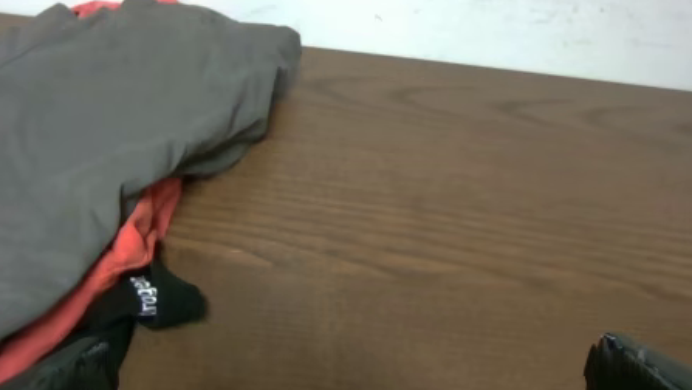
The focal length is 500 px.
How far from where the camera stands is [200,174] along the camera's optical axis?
1.180ft

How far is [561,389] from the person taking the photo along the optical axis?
0.26 meters

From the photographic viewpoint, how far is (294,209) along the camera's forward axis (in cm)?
35.3

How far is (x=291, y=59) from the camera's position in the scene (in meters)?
0.47

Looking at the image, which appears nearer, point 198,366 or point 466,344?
point 198,366

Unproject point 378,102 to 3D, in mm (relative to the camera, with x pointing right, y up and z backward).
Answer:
(32, 90, -492)

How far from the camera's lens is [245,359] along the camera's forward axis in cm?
25.7

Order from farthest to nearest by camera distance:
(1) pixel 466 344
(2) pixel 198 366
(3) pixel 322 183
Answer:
(3) pixel 322 183 → (1) pixel 466 344 → (2) pixel 198 366

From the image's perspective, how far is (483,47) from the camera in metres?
0.58

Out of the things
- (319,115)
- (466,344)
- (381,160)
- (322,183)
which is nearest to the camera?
(466,344)

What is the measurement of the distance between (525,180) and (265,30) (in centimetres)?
27.2

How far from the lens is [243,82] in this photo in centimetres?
38.8

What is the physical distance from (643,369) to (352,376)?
193 mm

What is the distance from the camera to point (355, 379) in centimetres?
25.4

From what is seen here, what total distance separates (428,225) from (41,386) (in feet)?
0.98

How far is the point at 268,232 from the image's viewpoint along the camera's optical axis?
332mm

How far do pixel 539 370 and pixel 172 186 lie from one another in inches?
9.70

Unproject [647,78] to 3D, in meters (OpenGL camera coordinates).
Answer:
(0.364, 0.141, -0.594)

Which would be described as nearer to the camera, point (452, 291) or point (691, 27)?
point (452, 291)

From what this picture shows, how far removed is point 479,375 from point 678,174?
1.040 feet

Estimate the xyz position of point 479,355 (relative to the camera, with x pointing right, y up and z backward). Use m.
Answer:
(0.073, -0.087, -0.274)

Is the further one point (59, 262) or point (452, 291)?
point (452, 291)

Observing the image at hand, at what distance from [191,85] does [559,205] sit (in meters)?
0.30
